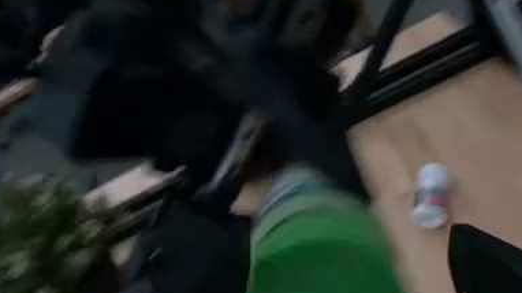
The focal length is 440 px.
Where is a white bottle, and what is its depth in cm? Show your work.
Position in the image: (429, 214)
Edges: (428, 228), (433, 164)
Size in the image = sqrt((433 - 428)^2 + (228 - 164)^2) = 64 px
Physical size ≈ 7.5 cm
Depth = focal length * physical size / size in the image = 440 * 7.5 / 64 = 51.6 cm
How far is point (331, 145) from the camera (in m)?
0.175
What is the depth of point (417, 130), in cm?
61.4
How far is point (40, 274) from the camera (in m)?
0.484
